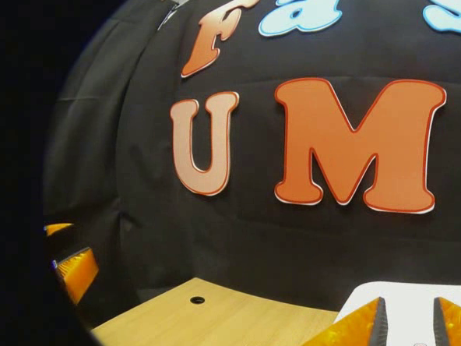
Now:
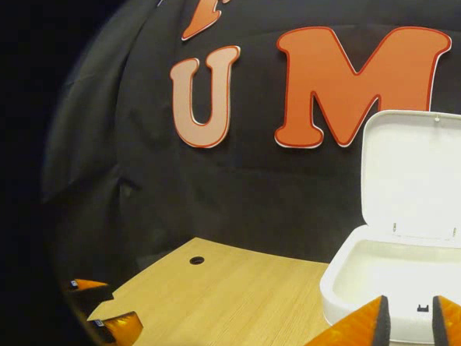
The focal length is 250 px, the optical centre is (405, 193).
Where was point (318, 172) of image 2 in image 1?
[318, 228]
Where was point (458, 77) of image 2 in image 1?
[453, 130]
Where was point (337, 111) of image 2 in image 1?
[335, 169]
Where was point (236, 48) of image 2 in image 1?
[234, 95]
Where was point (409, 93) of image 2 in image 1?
[406, 151]
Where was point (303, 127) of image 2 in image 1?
[302, 183]
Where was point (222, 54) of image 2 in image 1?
[221, 99]
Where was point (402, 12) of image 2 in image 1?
[397, 63]
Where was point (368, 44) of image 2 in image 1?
[365, 98]
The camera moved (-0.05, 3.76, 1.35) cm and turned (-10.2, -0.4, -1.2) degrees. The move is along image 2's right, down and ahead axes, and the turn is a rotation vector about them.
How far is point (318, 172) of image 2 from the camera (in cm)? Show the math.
Match in image 1: (318, 228)
Lens distortion: too large to triangulate
Depth by eye ≈ 53.3 cm
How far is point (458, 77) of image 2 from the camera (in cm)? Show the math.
Match in image 1: (453, 130)
Lens distortion: too large to triangulate
Depth by eye ≈ 43.2 cm
